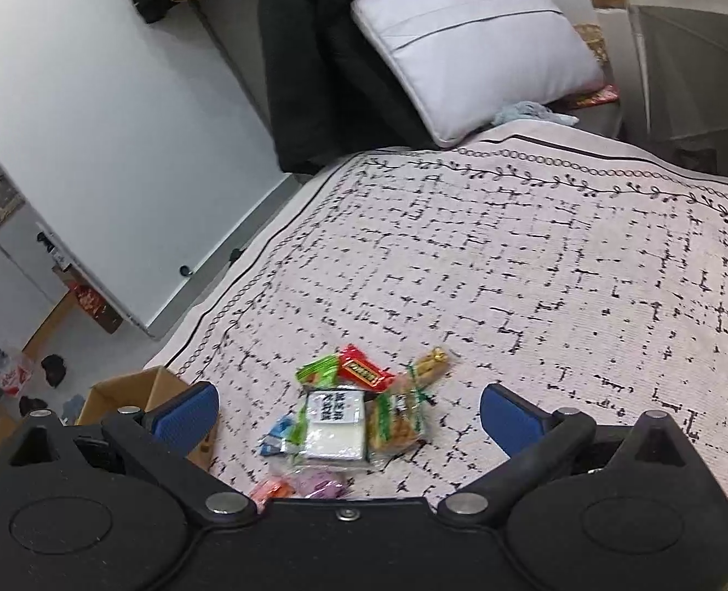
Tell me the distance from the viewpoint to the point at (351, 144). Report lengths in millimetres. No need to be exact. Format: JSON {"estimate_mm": 651}
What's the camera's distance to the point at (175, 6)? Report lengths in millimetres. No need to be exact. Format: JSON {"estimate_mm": 1127}
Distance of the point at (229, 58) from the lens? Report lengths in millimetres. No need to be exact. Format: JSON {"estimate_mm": 1354}
